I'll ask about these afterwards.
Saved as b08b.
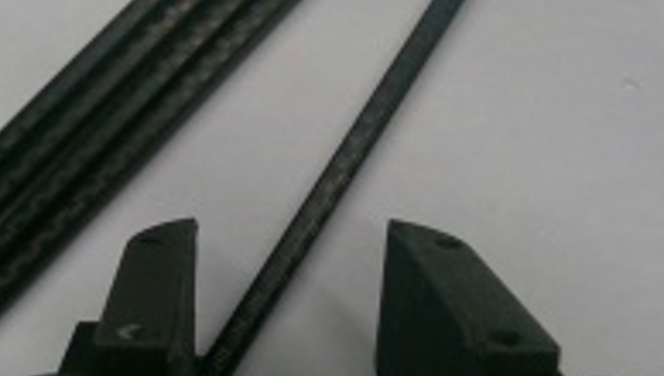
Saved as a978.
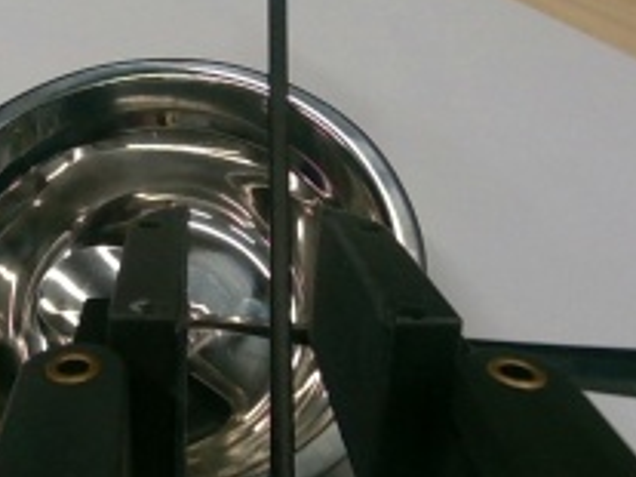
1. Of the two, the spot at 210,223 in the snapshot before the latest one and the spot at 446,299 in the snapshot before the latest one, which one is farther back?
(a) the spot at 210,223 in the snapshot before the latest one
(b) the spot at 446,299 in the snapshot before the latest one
(a) the spot at 210,223 in the snapshot before the latest one
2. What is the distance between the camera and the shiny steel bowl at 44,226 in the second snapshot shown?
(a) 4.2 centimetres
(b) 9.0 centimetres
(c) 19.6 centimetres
(c) 19.6 centimetres
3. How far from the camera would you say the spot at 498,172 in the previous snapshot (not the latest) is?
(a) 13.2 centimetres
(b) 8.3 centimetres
(a) 13.2 centimetres
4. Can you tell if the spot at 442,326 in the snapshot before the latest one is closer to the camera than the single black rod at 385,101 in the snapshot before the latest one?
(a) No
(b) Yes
(b) Yes
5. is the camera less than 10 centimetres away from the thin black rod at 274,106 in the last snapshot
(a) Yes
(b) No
(b) No
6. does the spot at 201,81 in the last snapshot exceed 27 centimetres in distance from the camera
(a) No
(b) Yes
(a) No
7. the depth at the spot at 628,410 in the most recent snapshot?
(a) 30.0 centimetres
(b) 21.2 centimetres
(b) 21.2 centimetres
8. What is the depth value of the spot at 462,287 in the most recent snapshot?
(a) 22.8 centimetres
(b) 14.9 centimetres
(a) 22.8 centimetres
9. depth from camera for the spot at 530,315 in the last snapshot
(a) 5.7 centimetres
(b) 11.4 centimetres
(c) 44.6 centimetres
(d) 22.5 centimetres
(d) 22.5 centimetres
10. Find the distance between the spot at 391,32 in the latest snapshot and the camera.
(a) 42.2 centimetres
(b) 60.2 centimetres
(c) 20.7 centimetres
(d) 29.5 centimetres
(d) 29.5 centimetres
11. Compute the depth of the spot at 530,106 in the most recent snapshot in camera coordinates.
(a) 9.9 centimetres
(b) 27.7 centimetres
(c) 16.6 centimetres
(b) 27.7 centimetres
